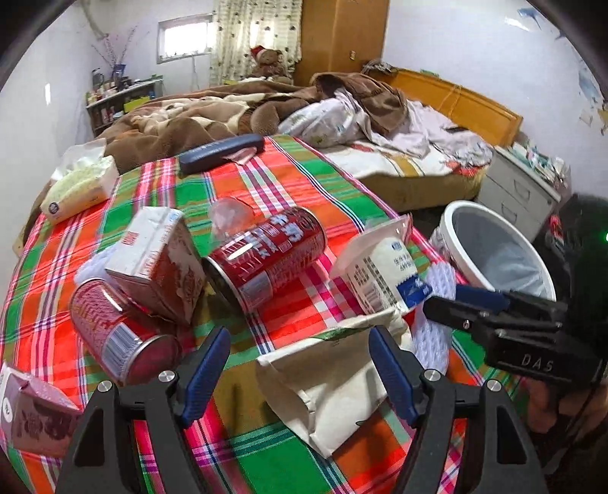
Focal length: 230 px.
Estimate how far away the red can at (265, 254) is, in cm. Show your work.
Physical size ≈ 4.4 cm
Opposite edges: (248, 229), (286, 283)
Apparent size = √((286 - 248)² + (283 - 229)²) = 66 px
Distance from the camera = focal length × physical size / apparent size = 230 × 4.4 / 66 = 15.3 cm
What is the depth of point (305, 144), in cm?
39.4
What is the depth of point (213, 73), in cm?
163.8
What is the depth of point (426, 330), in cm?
14.2
